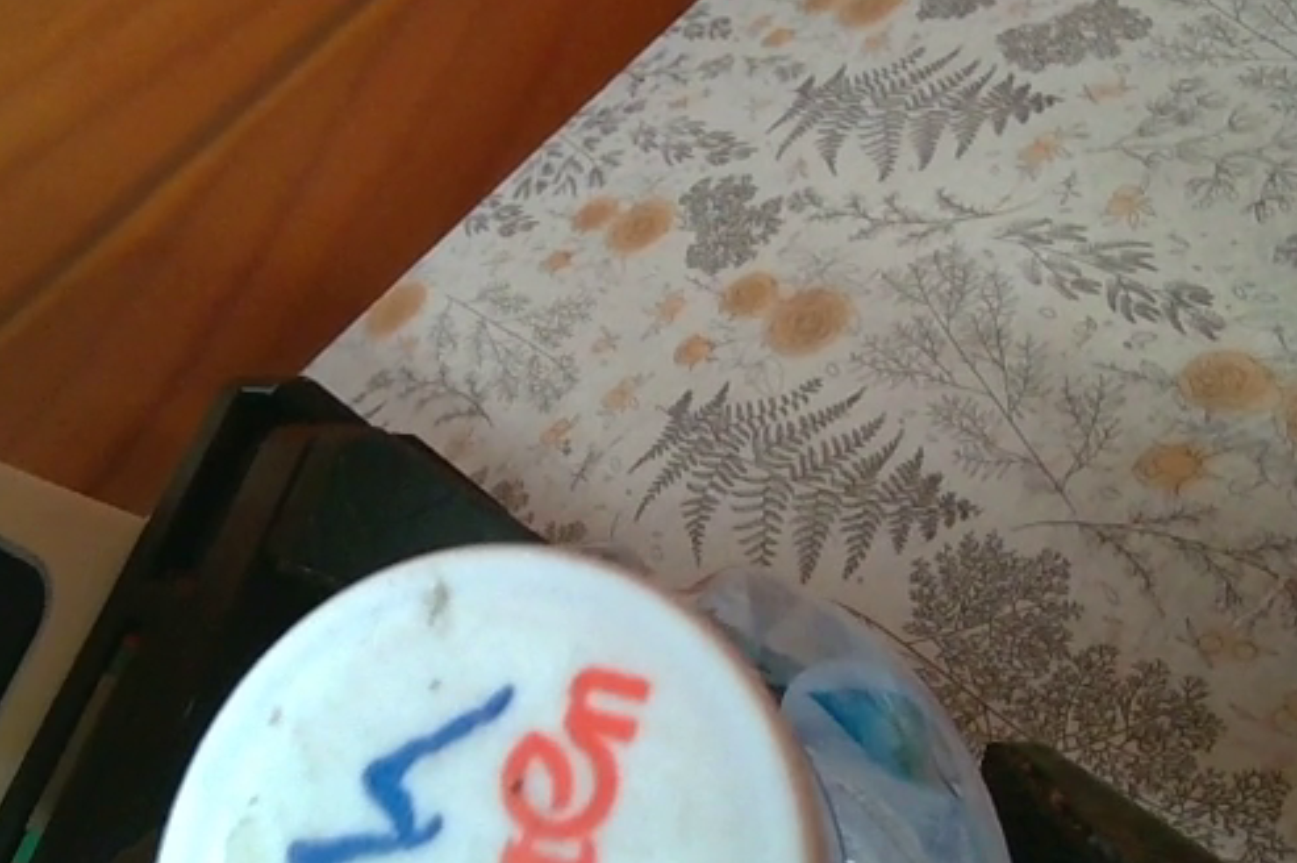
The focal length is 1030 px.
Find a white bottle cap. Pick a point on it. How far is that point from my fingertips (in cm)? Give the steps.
Where the fingertips would meet: pixel (648, 800), depth ≈ 9.6 cm
White bottle cap: pixel (498, 822), depth ≈ 6.4 cm
Ahead = object depth − fingertip depth = 6.4 − 9.6 = -3.2 cm
Right of the fingertips ≈ -1.0 cm
Down from the fingertips ≈ -0.9 cm
Distance = √(ahead² + right² + down²) = √((-3.2)² + (-1.0)² + (-0.9)²) = 3.5 cm
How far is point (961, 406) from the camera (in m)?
0.403
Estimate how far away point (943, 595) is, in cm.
35.8
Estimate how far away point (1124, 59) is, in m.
0.477
